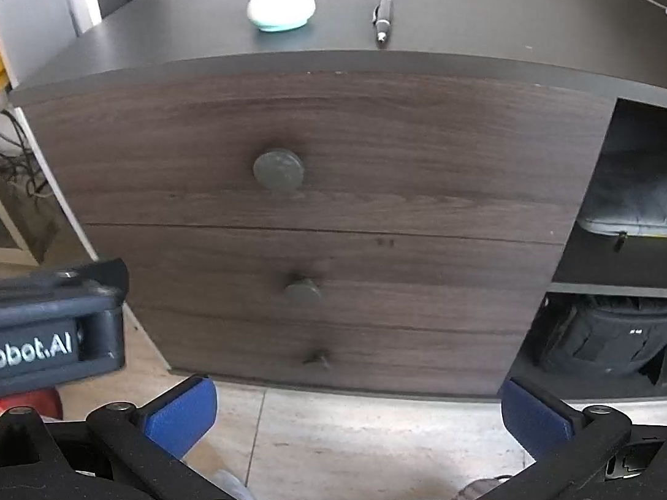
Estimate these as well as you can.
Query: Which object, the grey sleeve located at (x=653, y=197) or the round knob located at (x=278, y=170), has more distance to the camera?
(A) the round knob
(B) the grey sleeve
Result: (B)
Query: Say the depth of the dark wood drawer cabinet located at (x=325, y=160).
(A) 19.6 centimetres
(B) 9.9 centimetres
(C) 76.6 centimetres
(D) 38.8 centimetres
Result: (D)
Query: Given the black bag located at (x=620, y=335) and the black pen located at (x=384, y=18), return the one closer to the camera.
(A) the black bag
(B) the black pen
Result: (B)
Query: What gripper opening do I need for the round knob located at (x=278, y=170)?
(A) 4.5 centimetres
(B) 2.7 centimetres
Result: (A)
